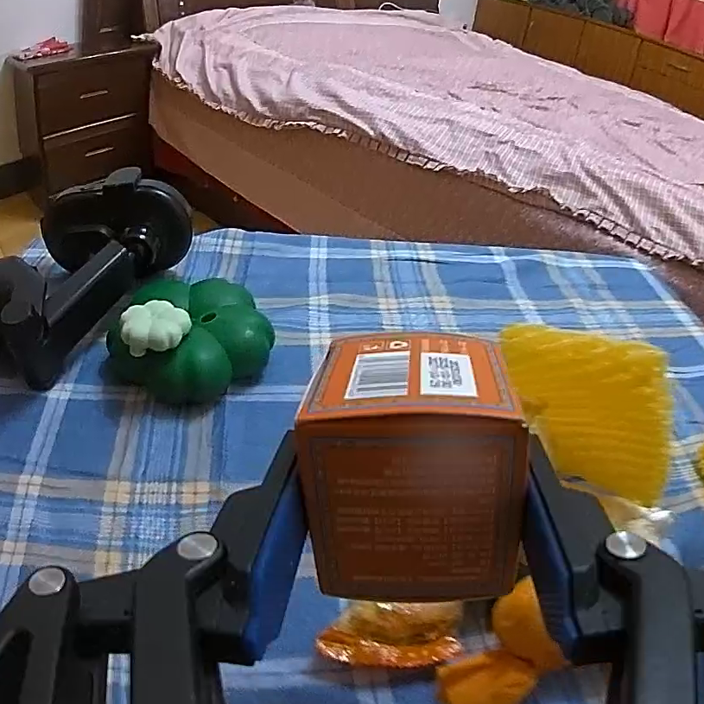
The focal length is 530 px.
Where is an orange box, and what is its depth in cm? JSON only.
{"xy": [413, 449], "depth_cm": 9.3}
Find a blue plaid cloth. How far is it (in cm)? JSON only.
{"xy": [86, 477], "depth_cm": 20.4}
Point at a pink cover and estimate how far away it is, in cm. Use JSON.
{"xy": [676, 215], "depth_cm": 81.3}
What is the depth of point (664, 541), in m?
0.230
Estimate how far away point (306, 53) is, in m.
1.467
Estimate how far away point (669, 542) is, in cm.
22.9
